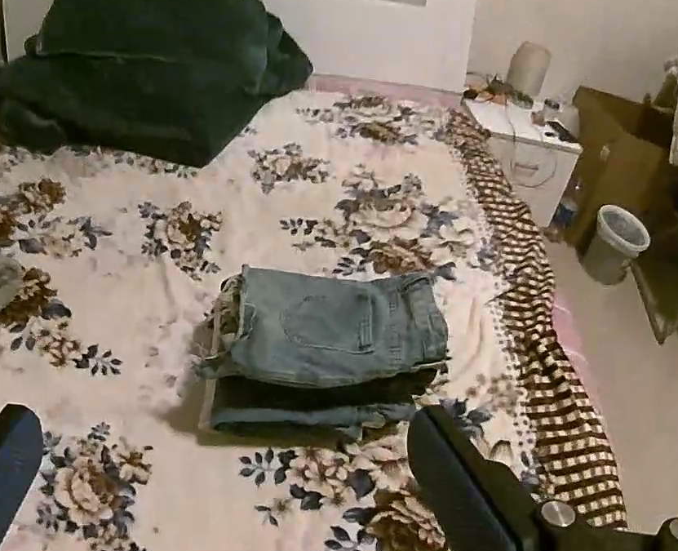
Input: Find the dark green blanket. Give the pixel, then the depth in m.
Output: (x=138, y=70), 1.18 m
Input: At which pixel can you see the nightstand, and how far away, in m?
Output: (x=525, y=152), 1.70 m
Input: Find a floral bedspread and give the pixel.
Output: (x=138, y=531)
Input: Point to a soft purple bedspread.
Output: I can't see the soft purple bedspread here.
